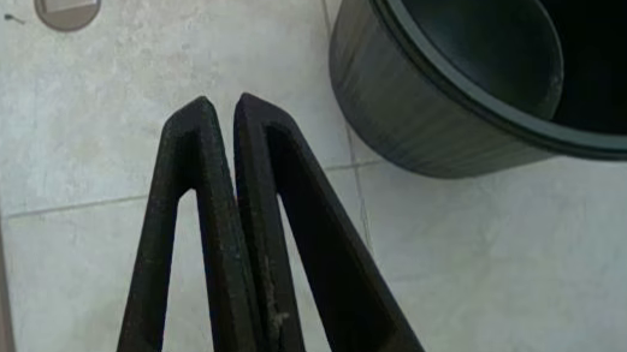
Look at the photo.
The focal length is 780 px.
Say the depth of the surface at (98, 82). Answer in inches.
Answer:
26.0 in
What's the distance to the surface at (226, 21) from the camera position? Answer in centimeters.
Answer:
68.8 cm
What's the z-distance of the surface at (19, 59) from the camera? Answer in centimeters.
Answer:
65.4 cm
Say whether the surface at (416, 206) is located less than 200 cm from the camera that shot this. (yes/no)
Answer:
Yes
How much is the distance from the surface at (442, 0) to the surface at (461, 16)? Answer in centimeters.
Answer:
2.1 cm
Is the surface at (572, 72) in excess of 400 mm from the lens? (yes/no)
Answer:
Yes
